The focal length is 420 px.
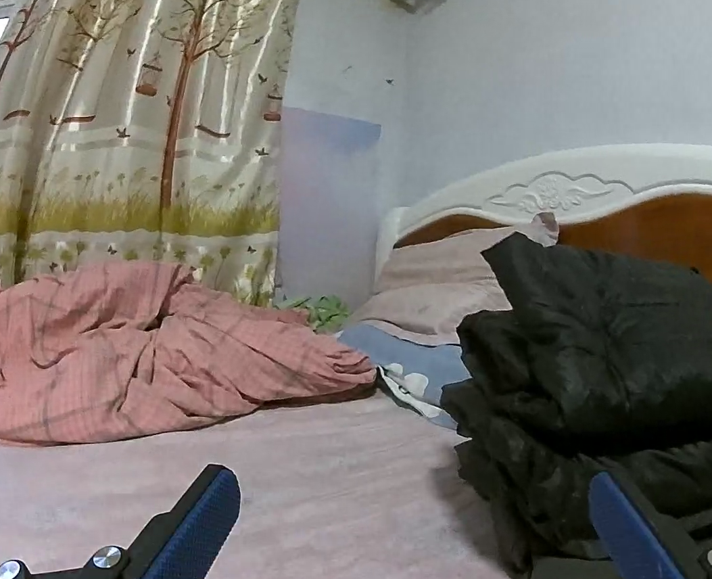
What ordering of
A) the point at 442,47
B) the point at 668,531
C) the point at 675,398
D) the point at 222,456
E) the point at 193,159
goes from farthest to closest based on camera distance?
the point at 442,47 → the point at 193,159 → the point at 222,456 → the point at 675,398 → the point at 668,531

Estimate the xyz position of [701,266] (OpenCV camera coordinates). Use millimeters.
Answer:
(674, -75, 613)

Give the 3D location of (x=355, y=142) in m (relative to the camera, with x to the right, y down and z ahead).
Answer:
(-0.014, -0.575, 1.553)

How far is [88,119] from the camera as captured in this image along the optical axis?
95.9cm

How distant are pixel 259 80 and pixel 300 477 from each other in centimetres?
132.5

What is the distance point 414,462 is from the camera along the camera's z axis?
39.3cm

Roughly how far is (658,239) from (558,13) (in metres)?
0.808

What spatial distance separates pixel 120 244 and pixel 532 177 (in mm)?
1130

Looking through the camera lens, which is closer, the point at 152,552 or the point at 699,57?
the point at 152,552

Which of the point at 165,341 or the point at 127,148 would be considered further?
the point at 127,148

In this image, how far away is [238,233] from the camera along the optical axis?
126.7 centimetres

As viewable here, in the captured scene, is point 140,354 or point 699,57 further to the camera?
point 699,57

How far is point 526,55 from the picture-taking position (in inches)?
42.34

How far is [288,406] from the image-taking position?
1.854 ft

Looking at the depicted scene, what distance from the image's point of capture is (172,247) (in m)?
1.173

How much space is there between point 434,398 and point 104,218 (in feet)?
3.211

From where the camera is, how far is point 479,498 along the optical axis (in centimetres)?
31.3

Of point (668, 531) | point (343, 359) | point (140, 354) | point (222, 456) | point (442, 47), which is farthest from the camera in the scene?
point (442, 47)

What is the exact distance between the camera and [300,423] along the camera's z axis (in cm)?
50.6

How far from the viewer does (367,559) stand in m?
0.231

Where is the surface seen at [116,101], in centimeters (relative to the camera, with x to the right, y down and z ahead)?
(-70.9, -56.8, 97.9)

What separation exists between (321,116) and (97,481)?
1437 millimetres

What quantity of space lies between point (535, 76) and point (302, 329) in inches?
40.29
